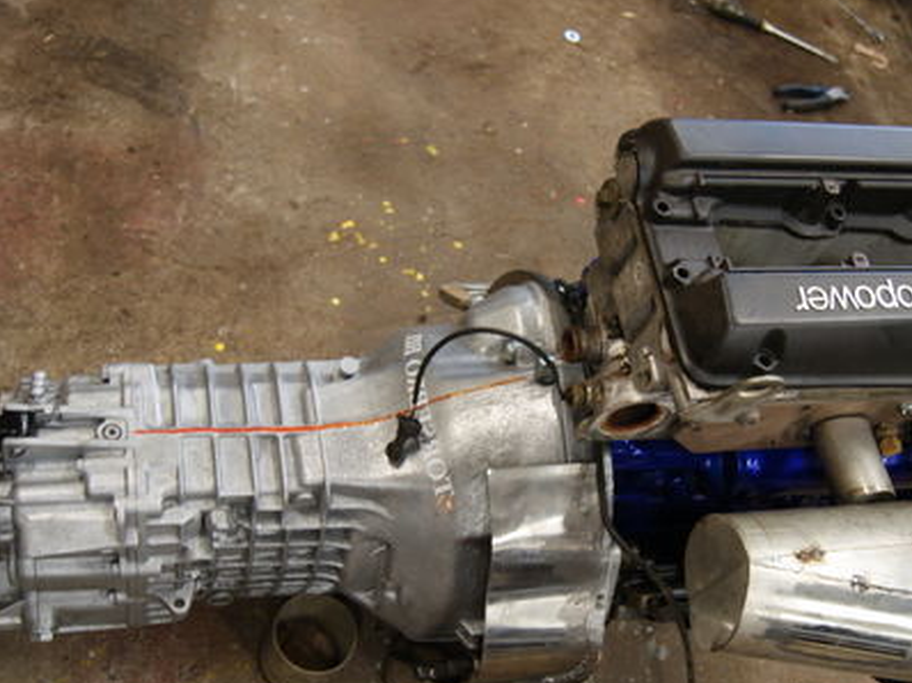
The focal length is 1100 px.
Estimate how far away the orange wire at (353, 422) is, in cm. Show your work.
Edges: (135, 435), (525, 381)
True size ~ 36.9 cm
Apparent size = sqrt((525 - 135)**2 + (435 - 381)**2) = 394 px
Depth = focal length * true size / apparent size = 1100 * 36.9 / 394 = 103.0 cm
